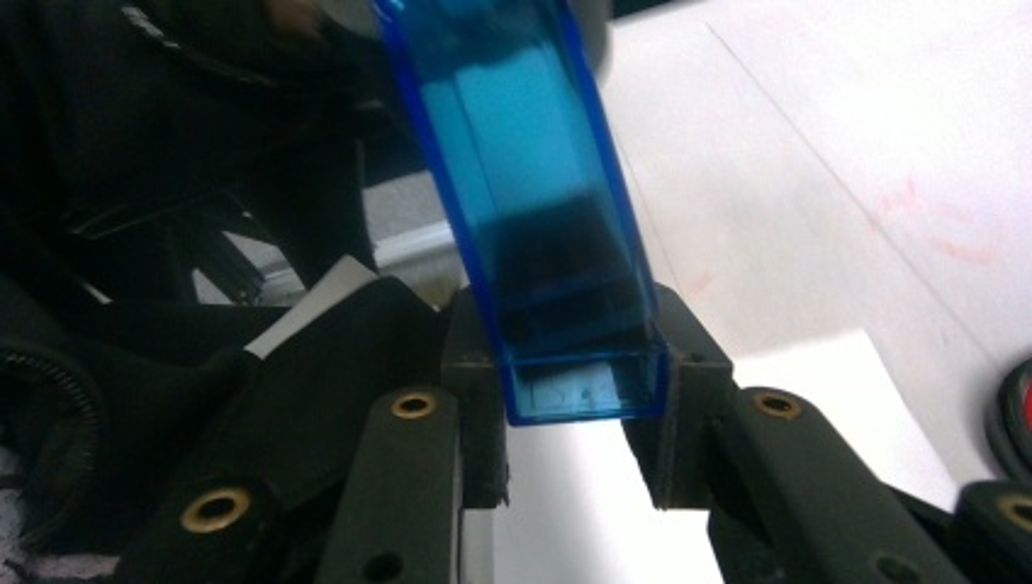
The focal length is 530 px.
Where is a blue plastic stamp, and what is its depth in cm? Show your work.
Location: (492, 74)
Opposite edges: (453, 227), (620, 174)
Span in pixels = √((620 − 453)² + (227 − 174)²) = 175 px
Real span ≈ 2.6 cm
Distance = focal length × real span ÷ span in pixels = 530 × 2.6 ÷ 175 = 7.9 cm
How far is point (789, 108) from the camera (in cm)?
30.3
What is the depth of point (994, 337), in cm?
18.9
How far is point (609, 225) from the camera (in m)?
0.080
